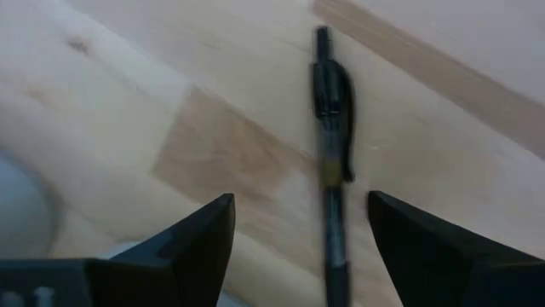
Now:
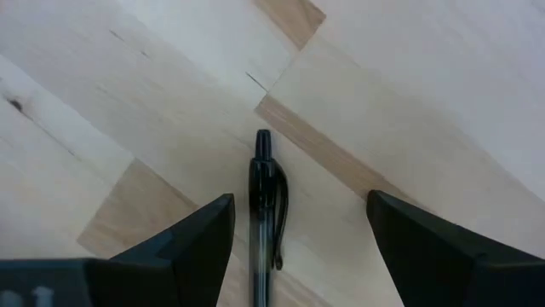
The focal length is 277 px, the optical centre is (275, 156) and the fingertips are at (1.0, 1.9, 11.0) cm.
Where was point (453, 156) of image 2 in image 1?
out of view
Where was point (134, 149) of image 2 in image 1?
[191, 76]
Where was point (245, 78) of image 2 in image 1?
out of view
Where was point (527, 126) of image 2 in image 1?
out of view
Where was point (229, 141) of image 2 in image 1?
[285, 48]
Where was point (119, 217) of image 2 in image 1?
[185, 146]
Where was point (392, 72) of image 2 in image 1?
out of view
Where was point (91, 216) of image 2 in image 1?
[158, 148]
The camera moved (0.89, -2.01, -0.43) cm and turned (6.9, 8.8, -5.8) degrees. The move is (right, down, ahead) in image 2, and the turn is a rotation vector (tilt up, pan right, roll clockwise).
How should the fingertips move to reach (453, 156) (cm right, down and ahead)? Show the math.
Same point in image 1: out of view, so can't triangulate
Depth ≈ 10.3 cm
Right of the camera = (x − centre x) × depth / focal length = (453 − 275) × 10.3 / 277 = 6.6 cm
Down from the camera = (y − centre y) × depth / focal length = (156 − 156) × 10.3 / 277 = 0.0 cm
From the fingertips = (right, down, depth) − fingertips = (6.6, 0.0, 10.3) − (1.0, 1.9, 11.0) = (5.6, -1.9, -0.7) cm
Would the fingertips close on that exact spot? no
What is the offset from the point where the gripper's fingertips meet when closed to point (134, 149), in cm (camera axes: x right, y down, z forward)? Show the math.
Same point in image 1: (191, 76)
Lens distortion: small
Without the rotation = (191, 76) rotated by (-6.9, -8.8, 5.8) degrees = (153, 97)
Shift in y = 97 − 149 = -52 px
Pixels from centre = 97 − 156 = -59 px
Depth = (focal length × move down − pixels from centre × move ahead) / shift = (277 × (-2.01) − (-59) × (-0.43)) / (-52) = (-556.77 − 25.37) / (-52) = -582.14 / (-52) = 11.2 cm
Right of the camera = (x − centre x) × depth / focal length = (134 − 275) × 11.2 / 277 = -5.7 cm
Down from the camera = (y − centre y) × depth / focal length = (149 − 156) × 11.2 / 277 = -0.3 cm
From the fingertips = (right, down, depth) − fingertips = (-5.7, -0.3, 11.2) − (1.0, 1.9, 11.0) = (-6.7, -2.2, 0.2) cm
Would the fingertips close on that exact spot? no
